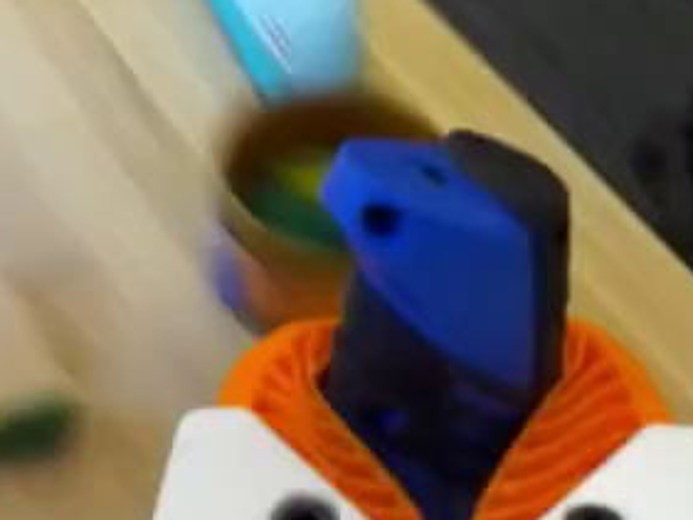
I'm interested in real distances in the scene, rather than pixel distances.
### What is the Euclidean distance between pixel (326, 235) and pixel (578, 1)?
1.999 m.

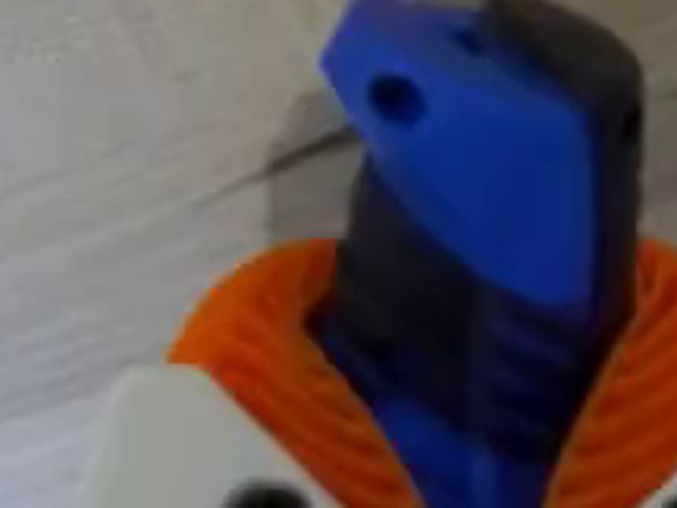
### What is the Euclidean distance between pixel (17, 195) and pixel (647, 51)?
0.121 m.

